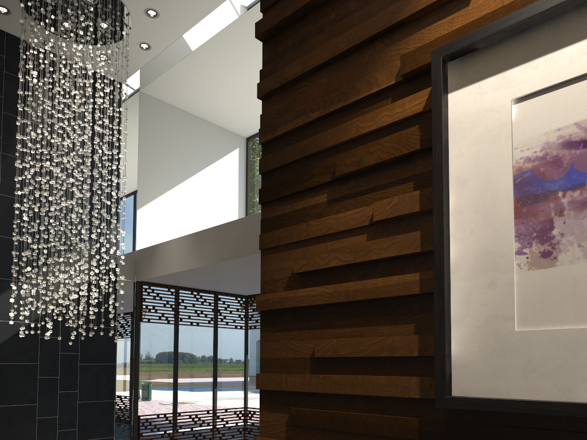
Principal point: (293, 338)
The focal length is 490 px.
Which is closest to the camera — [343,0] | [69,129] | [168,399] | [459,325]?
[459,325]

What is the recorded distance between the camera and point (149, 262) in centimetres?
763

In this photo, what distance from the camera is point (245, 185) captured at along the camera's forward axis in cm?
968

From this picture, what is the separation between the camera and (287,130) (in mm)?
1427

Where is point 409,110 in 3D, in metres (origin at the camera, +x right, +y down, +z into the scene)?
(0.27, -0.53, 1.15)

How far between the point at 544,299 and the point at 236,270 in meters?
6.25

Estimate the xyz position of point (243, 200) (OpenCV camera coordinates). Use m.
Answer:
(-0.98, -2.70, 9.63)

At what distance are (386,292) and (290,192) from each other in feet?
1.49

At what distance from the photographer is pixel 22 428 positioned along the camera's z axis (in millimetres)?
6627

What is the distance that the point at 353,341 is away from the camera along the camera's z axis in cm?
123

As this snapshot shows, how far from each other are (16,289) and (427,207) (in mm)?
6109

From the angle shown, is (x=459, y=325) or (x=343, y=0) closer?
(x=459, y=325)

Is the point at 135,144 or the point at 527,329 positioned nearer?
the point at 527,329

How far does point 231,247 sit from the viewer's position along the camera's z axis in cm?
627

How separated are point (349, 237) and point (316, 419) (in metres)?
0.48

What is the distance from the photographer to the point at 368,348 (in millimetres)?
1201

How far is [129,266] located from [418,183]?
7.33m

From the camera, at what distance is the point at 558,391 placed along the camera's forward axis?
89 centimetres

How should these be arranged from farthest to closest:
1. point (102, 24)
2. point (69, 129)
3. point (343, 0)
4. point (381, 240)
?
point (102, 24) → point (69, 129) → point (343, 0) → point (381, 240)

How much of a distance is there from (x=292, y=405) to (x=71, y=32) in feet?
22.4

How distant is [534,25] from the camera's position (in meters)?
0.94

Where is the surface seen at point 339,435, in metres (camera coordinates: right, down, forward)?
(0.12, 0.25, 1.27)

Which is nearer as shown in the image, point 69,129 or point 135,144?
point 69,129
